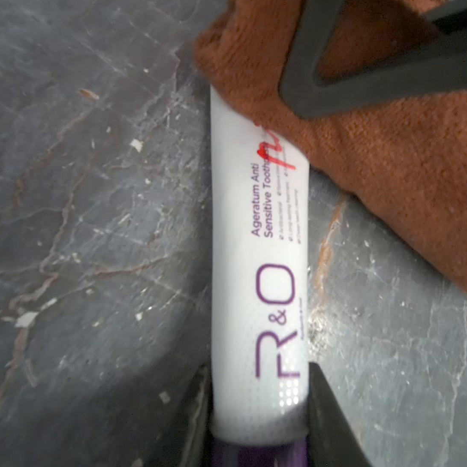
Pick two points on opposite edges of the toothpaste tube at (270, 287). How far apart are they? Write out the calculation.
Physical span ≈ 2.9 cm
Edge pixels: (212, 287), (306, 287)
Span in the image = 306 - 212 = 94 px
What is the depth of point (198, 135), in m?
0.120
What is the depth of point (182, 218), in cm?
11.0
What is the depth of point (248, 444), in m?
0.071
